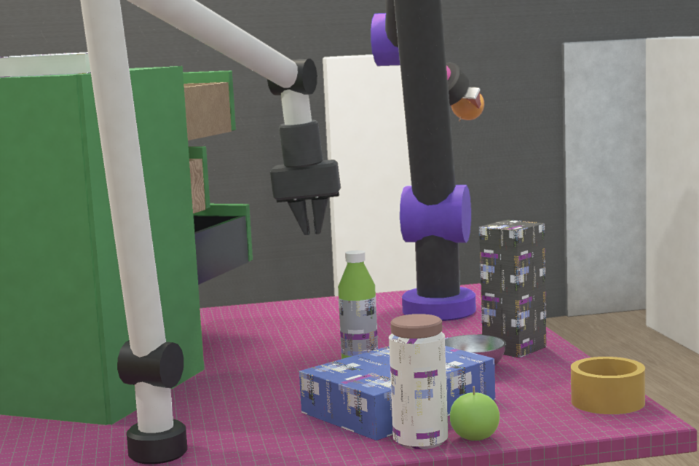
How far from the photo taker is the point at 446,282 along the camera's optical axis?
6.380ft

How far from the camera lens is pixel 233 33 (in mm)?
1485

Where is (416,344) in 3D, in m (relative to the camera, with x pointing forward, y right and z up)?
(1.314, 0.079, -0.130)

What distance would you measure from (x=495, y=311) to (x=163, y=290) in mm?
500

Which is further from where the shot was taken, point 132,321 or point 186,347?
point 186,347

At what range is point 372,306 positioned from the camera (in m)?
1.687

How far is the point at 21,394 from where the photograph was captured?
152.5 cm

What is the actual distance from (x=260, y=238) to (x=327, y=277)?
11.44 inches

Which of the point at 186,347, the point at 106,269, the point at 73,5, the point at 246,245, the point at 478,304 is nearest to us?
the point at 106,269

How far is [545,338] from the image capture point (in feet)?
5.708

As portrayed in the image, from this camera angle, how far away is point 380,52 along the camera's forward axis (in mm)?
2082

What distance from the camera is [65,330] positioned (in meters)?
1.478

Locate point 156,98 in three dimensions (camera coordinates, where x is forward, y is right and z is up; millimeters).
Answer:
(1567, -269, 187)

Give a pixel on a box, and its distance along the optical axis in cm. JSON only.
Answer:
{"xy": [514, 285], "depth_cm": 167.8}

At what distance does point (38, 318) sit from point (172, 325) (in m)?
0.206

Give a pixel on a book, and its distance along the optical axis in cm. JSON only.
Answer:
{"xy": [44, 65], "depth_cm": 147.0}

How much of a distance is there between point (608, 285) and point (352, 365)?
3060mm

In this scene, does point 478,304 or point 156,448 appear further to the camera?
point 478,304

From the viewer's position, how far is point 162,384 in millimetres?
1322
